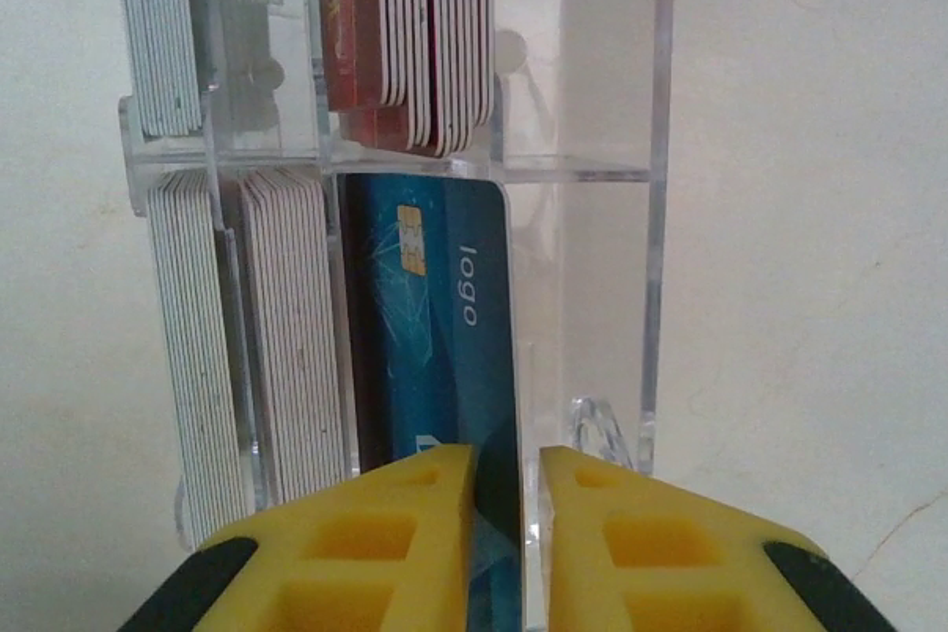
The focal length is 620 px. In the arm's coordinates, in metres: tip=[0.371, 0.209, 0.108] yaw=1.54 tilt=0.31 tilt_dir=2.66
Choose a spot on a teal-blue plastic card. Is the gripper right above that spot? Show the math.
Teal-blue plastic card: at (439, 334)
Going straight down, the gripper lands at: (509, 475)
Error right in the picture ≈ -0.010 m
Error up in the picture ≈ 0.022 m
Picture right, in the arm's axes = (cos(yaw), sin(yaw)) = (cos(1.54), sin(1.54)) = (0.031, 1.000)
Picture up, in the arm's axes = (-sin(yaw), cos(yaw)) = (-1.000, 0.031)
Move = error right × picture right + error up × picture up = -0.010 × (0.031, 1.000) + 0.022 × (-1.000, 0.031) = (-0.022, -0.009) m
New position = tip + move = (0.371, 0.209) + (-0.022, -0.009) = (0.349, 0.200) m
Length of the move = √((-0.022)² + (-0.009)²) = 0.024 m
Lined up (within 0.02 m)? 0.024 ≥ 0.02, so no
